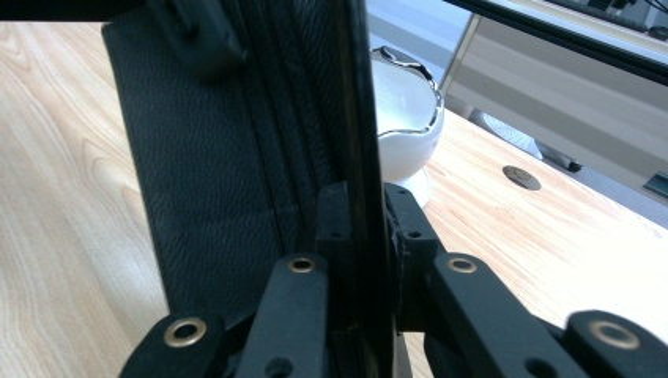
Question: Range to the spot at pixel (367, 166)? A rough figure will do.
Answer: Maybe 74 mm.

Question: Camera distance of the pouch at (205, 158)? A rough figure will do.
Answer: I'd say 128 mm.

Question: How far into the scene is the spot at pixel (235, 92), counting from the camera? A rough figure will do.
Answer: Approximately 125 mm.

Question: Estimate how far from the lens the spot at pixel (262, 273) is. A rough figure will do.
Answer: I'd estimate 135 mm.

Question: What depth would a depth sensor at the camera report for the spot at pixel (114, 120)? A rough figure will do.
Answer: I'd say 313 mm.

